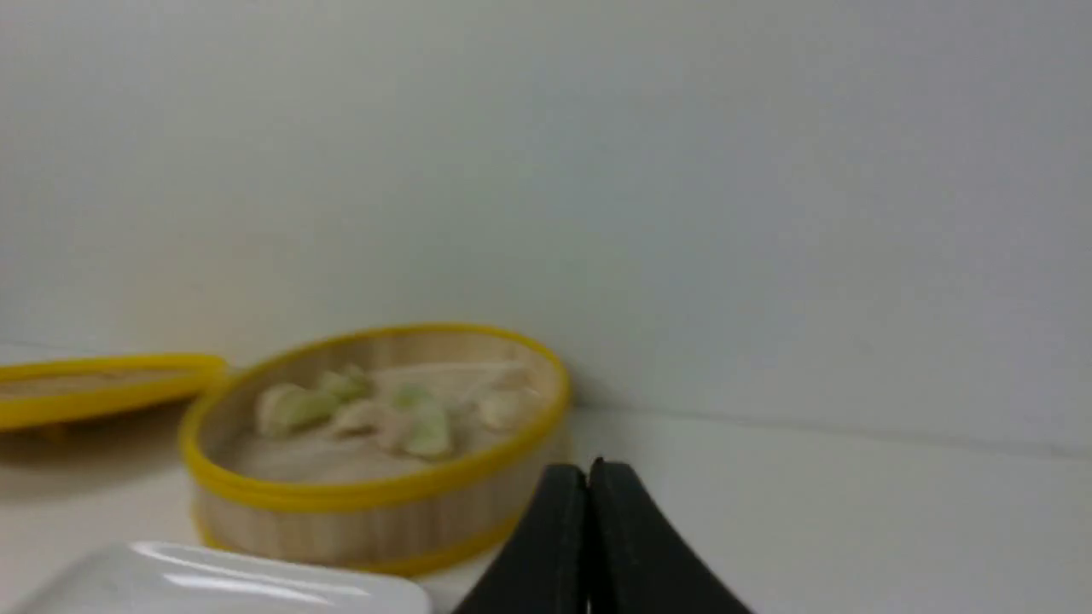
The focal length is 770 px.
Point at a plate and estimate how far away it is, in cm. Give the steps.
Location: (222, 585)
Opposite edges: (53, 577), (394, 577)
Apparent size = 394 - 53 = 341 px
Physical size ~ 20.2 cm
Depth = focal length * physical size / apparent size = 770 * 20.2 / 341 = 45.6 cm
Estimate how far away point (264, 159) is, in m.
0.689
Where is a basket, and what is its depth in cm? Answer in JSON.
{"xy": [375, 519], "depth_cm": 45.6}
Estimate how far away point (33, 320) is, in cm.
85.6
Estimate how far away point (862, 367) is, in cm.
59.3
